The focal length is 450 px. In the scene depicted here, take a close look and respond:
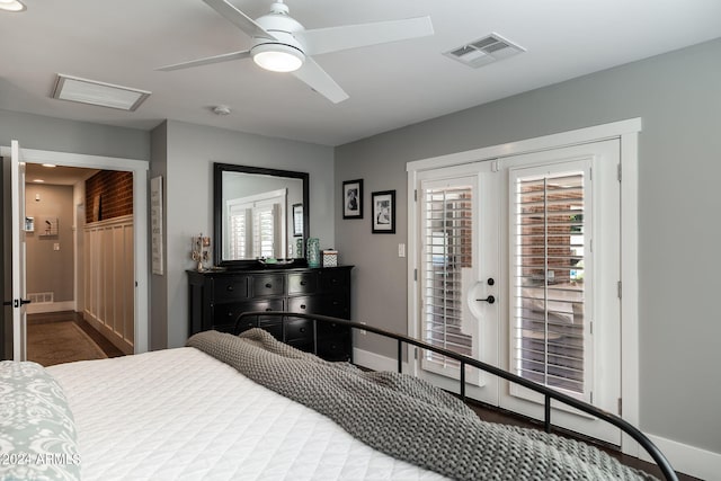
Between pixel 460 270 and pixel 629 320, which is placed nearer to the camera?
pixel 629 320

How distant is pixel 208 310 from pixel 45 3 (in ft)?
7.98

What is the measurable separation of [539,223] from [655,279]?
0.79 m

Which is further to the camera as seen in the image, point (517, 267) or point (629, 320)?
point (517, 267)

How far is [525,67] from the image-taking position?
2826 mm

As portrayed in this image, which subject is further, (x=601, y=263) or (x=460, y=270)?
(x=460, y=270)

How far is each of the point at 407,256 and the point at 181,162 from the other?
2.21m

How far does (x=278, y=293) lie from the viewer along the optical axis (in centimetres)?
425

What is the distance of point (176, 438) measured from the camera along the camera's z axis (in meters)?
1.35

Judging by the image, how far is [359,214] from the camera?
4.77 metres

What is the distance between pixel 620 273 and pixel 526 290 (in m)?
0.64

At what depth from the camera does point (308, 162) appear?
4938mm

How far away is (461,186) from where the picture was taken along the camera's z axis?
376 centimetres

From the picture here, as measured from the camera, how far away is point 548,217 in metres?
3.14

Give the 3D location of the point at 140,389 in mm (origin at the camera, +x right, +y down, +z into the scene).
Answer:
(-883, 596, 1809)

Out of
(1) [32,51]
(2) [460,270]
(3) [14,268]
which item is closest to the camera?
(1) [32,51]

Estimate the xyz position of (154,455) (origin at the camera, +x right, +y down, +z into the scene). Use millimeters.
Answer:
(-574, 601, 1260)

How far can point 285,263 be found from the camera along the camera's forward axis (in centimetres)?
464

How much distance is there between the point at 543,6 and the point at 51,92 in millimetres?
3281

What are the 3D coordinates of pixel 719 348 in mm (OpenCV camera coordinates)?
(1951, 588, 2453)

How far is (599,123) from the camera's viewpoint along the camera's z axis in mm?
2908

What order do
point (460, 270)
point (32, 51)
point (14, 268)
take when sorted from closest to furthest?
point (32, 51)
point (14, 268)
point (460, 270)

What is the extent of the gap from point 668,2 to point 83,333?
7.12 metres
